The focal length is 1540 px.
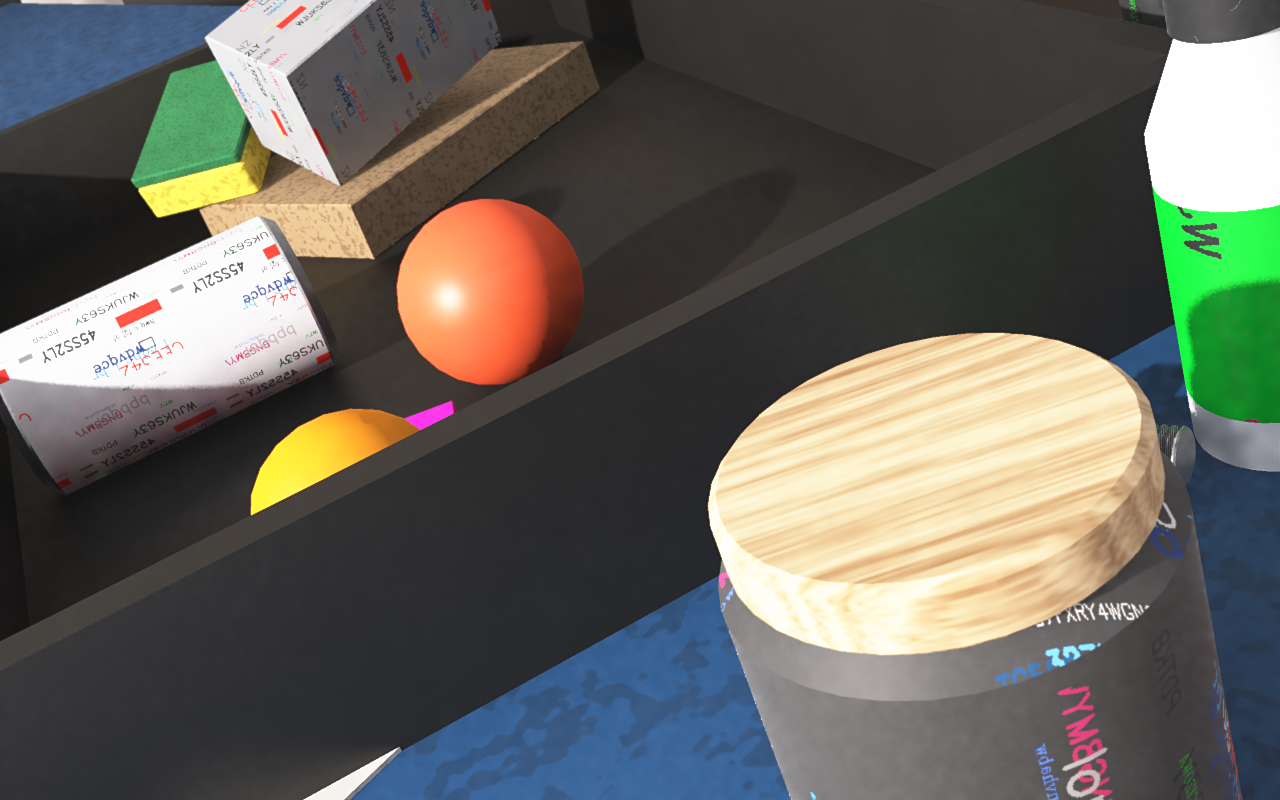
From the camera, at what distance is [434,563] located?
1.279 ft

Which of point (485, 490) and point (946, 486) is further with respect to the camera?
point (485, 490)

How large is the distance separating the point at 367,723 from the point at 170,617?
61 millimetres

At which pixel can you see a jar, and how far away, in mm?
(972, 582), 238 mm

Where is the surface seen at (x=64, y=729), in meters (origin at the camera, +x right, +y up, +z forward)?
(-0.137, -0.078, 0.366)

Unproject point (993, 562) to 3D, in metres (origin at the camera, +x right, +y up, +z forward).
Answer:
(0.055, -0.025, 0.238)

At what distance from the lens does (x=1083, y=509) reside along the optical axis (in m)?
0.242

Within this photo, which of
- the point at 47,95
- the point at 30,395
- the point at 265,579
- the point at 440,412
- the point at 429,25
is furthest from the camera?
the point at 47,95

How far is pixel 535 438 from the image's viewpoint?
15.32 inches

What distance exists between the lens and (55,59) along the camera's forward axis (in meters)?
1.447

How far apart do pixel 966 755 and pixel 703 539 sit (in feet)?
0.573

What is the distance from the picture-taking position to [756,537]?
26.3 cm

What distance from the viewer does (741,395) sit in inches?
16.11

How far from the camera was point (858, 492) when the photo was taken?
26.5cm

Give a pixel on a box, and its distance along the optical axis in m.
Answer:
[346, 71], 0.701 m

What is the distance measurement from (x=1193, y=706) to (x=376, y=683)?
0.210 metres

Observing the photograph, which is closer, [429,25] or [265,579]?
[265,579]

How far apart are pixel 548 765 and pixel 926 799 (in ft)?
0.474

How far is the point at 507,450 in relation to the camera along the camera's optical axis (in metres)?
0.387
